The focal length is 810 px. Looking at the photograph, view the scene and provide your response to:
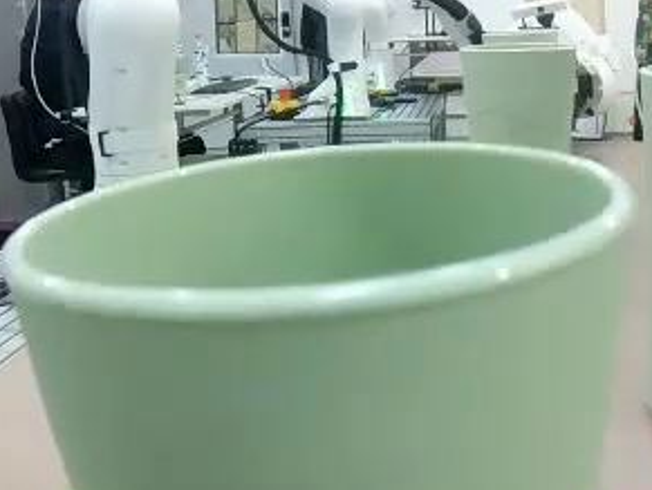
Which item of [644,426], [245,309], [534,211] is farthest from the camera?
[644,426]

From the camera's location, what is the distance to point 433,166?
0.131 metres

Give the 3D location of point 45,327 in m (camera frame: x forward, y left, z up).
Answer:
(0.077, 0.028, -0.008)

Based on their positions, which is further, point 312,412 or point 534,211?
point 534,211

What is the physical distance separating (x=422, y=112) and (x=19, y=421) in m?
2.388

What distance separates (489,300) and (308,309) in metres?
0.016

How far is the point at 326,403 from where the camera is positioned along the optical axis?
0.069 metres

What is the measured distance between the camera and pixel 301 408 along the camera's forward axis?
6.9 cm

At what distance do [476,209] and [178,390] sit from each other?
2.81 inches

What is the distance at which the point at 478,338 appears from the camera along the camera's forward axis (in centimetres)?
7.0

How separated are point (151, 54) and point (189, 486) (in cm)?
91.1

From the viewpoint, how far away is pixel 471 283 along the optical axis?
2.70 inches

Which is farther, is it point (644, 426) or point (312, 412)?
point (644, 426)

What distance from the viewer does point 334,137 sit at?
2.399 m

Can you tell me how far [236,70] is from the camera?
142.83 inches

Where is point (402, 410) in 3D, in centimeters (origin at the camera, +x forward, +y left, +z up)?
(7.0, -0.7, -1.5)

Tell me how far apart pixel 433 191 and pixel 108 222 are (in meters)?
0.053

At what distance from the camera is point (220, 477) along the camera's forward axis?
0.073m

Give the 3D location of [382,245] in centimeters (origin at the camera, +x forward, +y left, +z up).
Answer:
(13.7, -1.0, 0.0)

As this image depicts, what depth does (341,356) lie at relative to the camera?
0.067 m

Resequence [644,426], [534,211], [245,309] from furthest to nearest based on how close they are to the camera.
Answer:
[644,426], [534,211], [245,309]

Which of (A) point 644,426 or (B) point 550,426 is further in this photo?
(A) point 644,426
